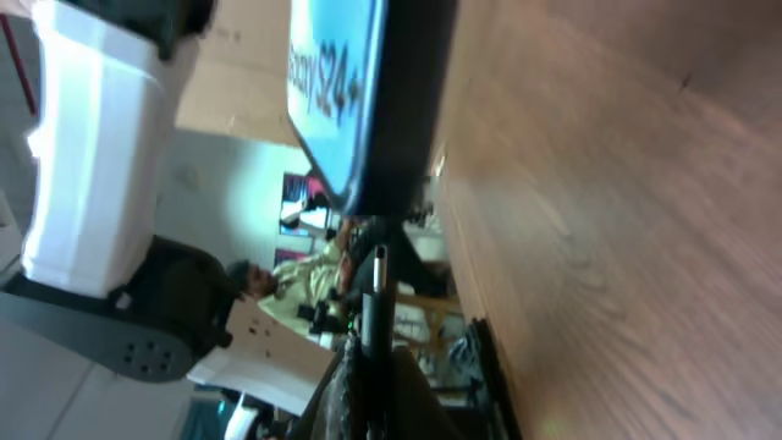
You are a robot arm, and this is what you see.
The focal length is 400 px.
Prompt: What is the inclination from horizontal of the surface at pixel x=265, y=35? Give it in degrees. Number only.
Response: 89

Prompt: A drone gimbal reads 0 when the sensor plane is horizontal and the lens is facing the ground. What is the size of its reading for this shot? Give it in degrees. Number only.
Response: 79

